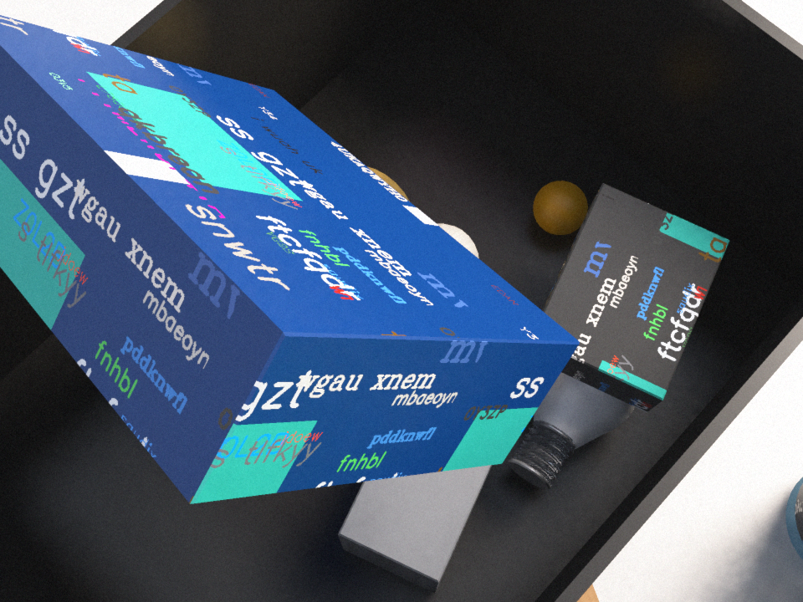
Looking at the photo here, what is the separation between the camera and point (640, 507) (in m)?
0.417

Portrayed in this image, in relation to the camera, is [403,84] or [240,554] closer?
[240,554]

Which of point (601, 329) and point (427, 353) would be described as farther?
point (601, 329)

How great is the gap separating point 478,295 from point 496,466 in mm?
210

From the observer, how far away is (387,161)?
65.1 centimetres

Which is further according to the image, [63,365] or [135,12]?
[135,12]

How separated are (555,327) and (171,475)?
0.538 feet

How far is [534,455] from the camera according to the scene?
55.5 cm

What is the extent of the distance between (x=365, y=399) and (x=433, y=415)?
4.2 cm

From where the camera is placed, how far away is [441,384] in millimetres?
362

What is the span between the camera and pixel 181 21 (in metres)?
0.503

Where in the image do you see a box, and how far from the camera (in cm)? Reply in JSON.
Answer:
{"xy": [632, 295], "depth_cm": 53.3}

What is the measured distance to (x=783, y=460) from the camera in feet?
1.955

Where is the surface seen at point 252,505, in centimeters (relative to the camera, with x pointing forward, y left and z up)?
(58.4, 7.8, -10.7)

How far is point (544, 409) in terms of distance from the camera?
56.3cm

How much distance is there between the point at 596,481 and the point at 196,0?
0.315 meters

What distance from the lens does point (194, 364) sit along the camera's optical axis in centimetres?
31.0

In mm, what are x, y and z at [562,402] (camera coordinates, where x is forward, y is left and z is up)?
(557, -81, -51)
